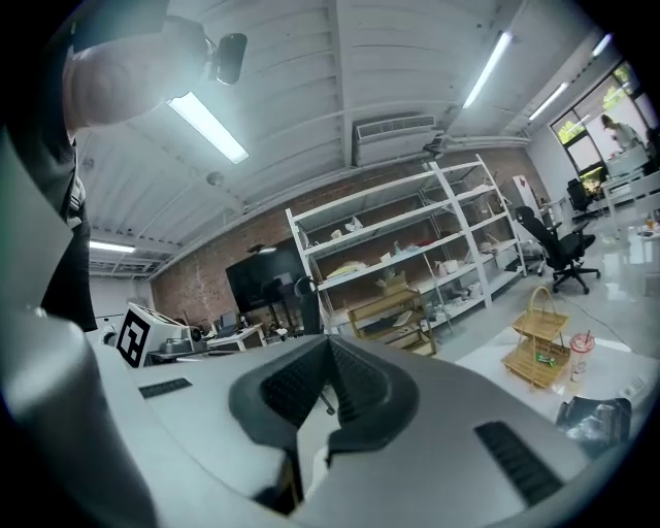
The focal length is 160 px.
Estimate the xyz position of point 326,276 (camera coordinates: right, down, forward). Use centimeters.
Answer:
(-5.8, 25.5, 223.3)

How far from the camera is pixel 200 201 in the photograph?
193.5 cm

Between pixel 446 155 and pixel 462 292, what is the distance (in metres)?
2.579

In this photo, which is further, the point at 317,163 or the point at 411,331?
the point at 317,163

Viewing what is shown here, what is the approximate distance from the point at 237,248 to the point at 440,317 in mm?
3103

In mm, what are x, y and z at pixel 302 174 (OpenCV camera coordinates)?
(-463, -1412, 2389)

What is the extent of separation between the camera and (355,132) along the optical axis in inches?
67.07

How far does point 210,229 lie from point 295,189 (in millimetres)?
1807

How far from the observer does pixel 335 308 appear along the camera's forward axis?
2129 mm

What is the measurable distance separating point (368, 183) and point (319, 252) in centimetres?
144.8

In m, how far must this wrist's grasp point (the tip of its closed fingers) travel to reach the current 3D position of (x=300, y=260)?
1.750

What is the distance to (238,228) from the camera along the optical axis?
8.050 feet

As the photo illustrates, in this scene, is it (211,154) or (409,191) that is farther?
(409,191)

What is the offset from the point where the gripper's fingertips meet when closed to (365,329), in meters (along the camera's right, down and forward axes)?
(0.348, 0.629, 1.305)

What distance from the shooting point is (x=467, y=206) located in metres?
2.053

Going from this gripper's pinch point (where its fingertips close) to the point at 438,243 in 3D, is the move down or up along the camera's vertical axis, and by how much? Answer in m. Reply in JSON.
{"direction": "up", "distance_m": 0.224}

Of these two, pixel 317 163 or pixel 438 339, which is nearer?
pixel 438 339

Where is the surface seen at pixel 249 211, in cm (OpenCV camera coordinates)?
(-136.8, -79.7, 238.2)

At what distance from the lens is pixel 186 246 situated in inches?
97.61

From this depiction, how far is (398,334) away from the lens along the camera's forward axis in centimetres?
155.6

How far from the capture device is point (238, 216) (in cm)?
242.0

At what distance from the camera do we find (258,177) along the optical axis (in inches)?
82.15

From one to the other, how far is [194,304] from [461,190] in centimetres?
511.3

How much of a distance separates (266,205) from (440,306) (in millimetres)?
2883

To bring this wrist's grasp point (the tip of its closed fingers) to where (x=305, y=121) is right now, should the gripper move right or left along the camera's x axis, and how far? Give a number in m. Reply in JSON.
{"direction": "left", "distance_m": 0.255}
